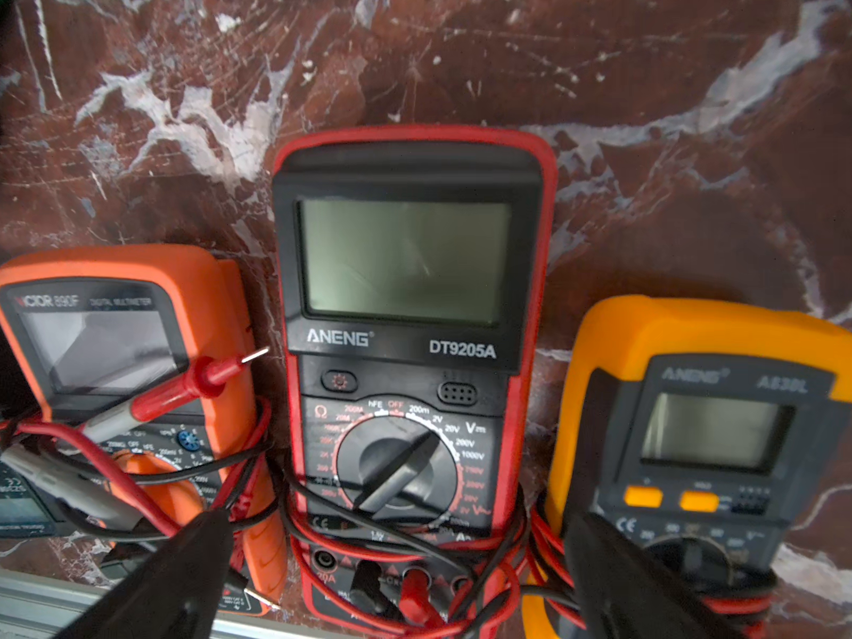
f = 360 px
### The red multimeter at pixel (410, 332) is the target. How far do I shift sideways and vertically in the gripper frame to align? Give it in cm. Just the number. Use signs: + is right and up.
(0.4, 3.4)

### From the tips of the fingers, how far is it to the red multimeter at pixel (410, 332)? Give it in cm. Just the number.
5.2

